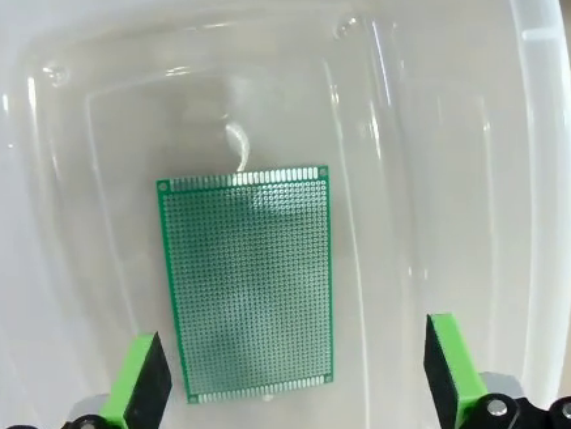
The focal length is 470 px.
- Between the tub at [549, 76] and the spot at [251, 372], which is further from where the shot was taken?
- Depth comparison of the spot at [251, 372] and the tub at [549, 76]: the farther is the spot at [251, 372].
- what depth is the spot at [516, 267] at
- The camera sees the spot at [516, 267] at a depth of 17.1 cm.
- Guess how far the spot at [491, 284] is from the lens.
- From where the picture was taken, the spot at [491, 284] is about 19.0 cm away.
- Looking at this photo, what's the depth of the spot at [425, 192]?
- In this image, the depth of the spot at [425, 192] is roughly 23.9 cm.
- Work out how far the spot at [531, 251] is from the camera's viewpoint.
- The depth of the spot at [531, 251] is 16.1 cm.
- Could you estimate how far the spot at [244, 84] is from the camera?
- Looking through the camera, the spot at [244, 84] is about 20.9 cm away.
